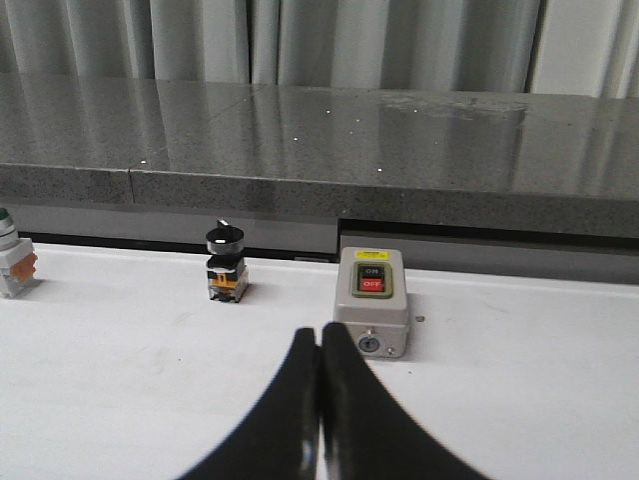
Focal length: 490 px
which one closer to camera, point (67, 74) or point (528, 448)?
=> Point (528, 448)
Report the depth value at point (347, 78). Use centimetres. No need to be exact.
=> 112 centimeters
Range to point (225, 376)? Use centimetres. No need to be exact.
=> 38 centimeters
Distance of point (620, 218) from camera < 70 centimeters? Answer yes or no.
=> Yes
